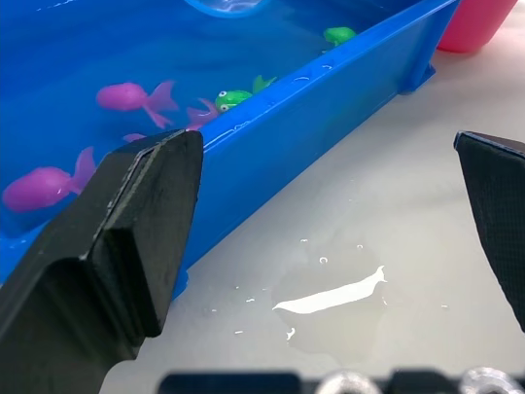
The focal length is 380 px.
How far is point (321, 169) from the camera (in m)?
0.231
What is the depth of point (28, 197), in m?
0.159
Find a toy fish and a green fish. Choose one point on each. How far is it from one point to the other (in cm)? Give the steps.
Toy fish: pixel (39, 190), depth ≈ 16.0 cm
Green fish: pixel (334, 34), depth ≈ 29.0 cm
Gap in the image plane ≈ 17.1 cm
Depth gap = 29.0 - 16.0 = 13.0 cm
Total distance = sqrt(gap in the image plane^2 + depth gap^2) = sqrt(17.1^2 + 13.0^2) = 21.5 cm
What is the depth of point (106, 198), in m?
0.061
